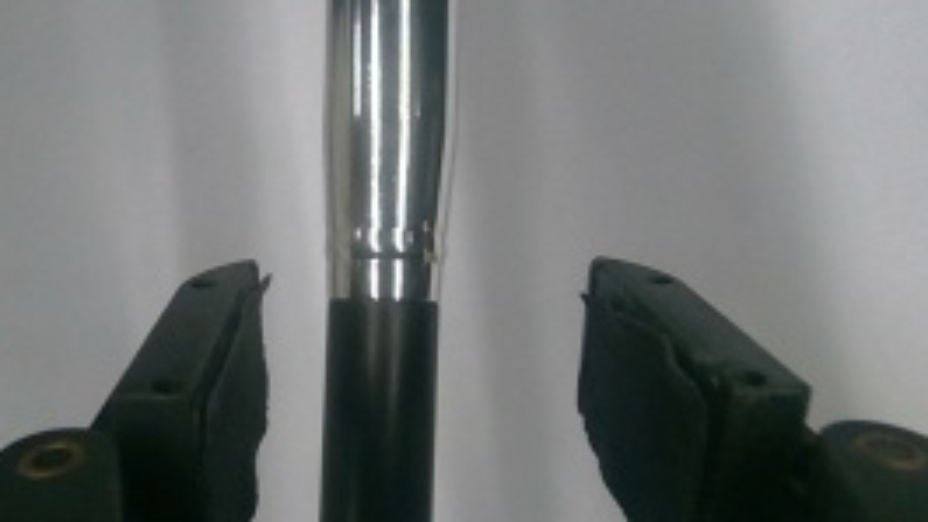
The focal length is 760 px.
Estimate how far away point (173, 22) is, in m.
0.220
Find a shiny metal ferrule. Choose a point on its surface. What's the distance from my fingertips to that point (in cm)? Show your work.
Where the fingertips would meet: at (420, 314), depth: about 11.2 cm
Shiny metal ferrule: at (390, 85), depth: about 10.3 cm
Forward = object depth - fingertip depth = 10.3 - 11.2 = -0.9 cm
Right of the fingertips: about -0.5 cm
Down from the fingertips: about -3.1 cm
Total distance = sqrt(forward^2 + right^2 + down^2) = sqrt((-0.9)^2 + (-0.5)^2 + (-3.1)^2) = 3.3 cm
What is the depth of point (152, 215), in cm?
21.3
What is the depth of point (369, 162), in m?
0.102
